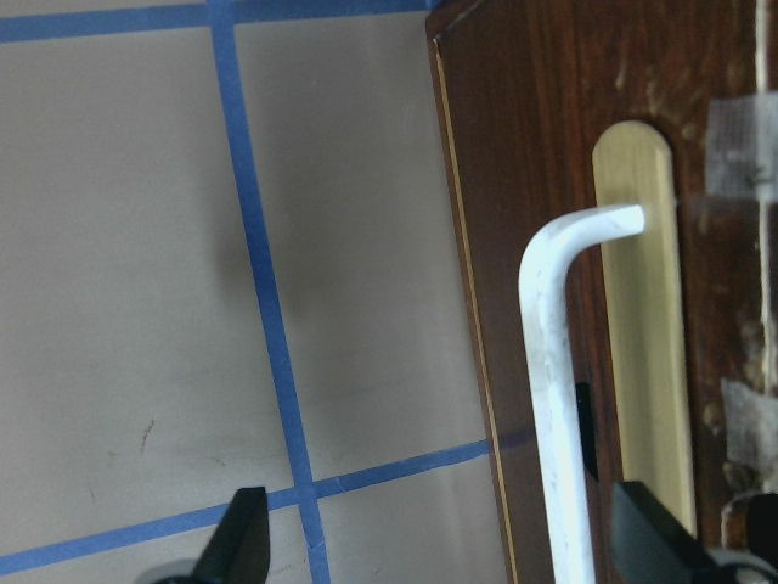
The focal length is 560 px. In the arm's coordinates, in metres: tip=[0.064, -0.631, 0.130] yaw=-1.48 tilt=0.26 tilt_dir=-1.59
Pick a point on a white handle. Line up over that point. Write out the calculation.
White handle: pixel (554, 246)
Where the gripper would land: (348, 368)
Gap right in the image ≈ 0.026 m
Gap up in the image ≈ 0.070 m
Image right, in the arm's axes = (cos(yaw), sin(yaw)) = (cos(-1.48), sin(-1.48)) = (0.091, -0.996)
Image up, in the arm's axes = (-sin(yaw), cos(yaw)) = (0.996, 0.091)
Move = gap right × image right + gap up × image up = 0.026 × (0.091, -0.996) + 0.070 × (0.996, 0.091) = (0.072, -0.020) m
New position = tip + move = (0.064, -0.631) + (0.072, -0.020) = (0.136, -0.651) m
Length of the move = √(0.072² + (-0.020)²) = 0.075 m
Lined up already (within 0.02 m)? 0.075 ≥ 0.02, so no
